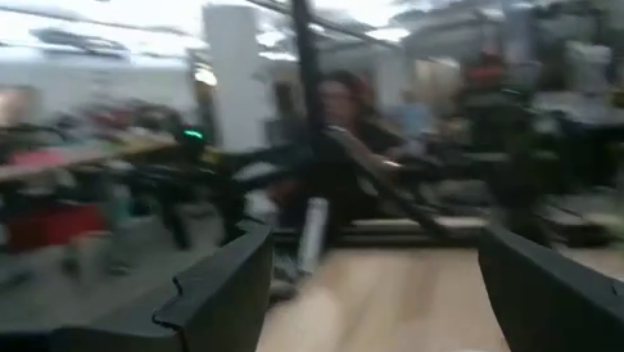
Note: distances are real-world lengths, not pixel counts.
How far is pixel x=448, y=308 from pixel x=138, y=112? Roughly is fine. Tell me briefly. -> 4.7 meters
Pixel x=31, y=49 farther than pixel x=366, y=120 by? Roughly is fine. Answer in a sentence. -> It's 2.4 meters deeper.
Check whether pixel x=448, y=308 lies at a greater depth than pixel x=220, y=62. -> no
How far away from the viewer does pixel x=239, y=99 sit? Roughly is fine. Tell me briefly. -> Maybe 4.0 meters.
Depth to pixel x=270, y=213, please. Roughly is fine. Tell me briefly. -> Roughly 1.0 meters.
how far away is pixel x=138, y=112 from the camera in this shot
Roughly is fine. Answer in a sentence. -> That's 4.7 meters.
